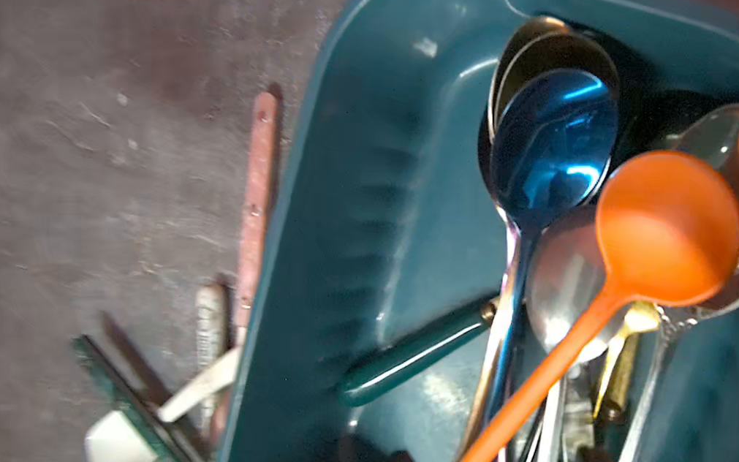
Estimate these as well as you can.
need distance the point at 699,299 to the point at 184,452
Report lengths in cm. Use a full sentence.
A straight line from the point at 699,299 to the point at 184,452 would be 30.6 cm long.
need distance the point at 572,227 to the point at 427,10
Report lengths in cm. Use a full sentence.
A straight line from the point at 572,227 to the point at 427,10 would be 8.5 cm long.
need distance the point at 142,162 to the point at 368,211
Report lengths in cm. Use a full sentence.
A straight line from the point at 142,162 to the point at 368,211 would be 20.0 cm long.
